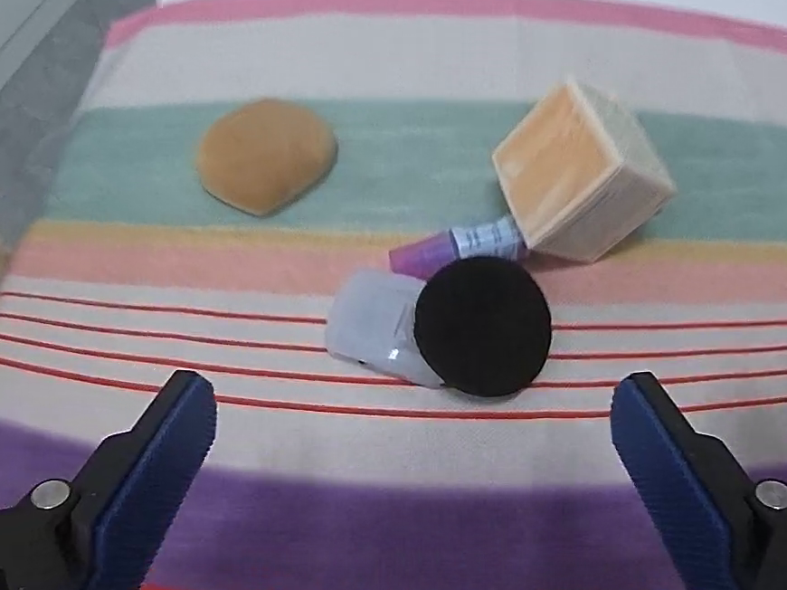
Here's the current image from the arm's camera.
i need the depth for the small purple-capped bottle at x=462, y=245
(in inches)
approx. 9 inches

i need the depth for the striped cloth at x=417, y=514
(in inches)
approx. 7 inches

i need the depth for the black round disc at x=482, y=326
(in inches)
approx. 8 inches

i need the depth for the tan box at x=584, y=170
(in inches)
approx. 7 inches

i need the depth for the brown bread roll at x=265, y=168
(in inches)
approx. 10 inches

Does the brown bread roll at x=265, y=168 measure wider than 4.4 inches across?
no

